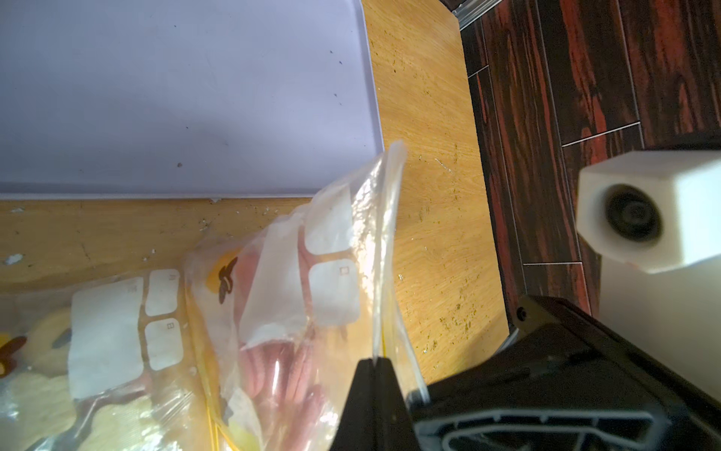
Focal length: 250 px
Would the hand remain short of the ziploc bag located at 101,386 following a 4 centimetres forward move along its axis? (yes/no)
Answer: No.
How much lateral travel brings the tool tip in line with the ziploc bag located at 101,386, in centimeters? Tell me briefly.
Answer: 14.7 centimetres left or so.
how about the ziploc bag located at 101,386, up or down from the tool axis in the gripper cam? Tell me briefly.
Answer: Move the hand down.
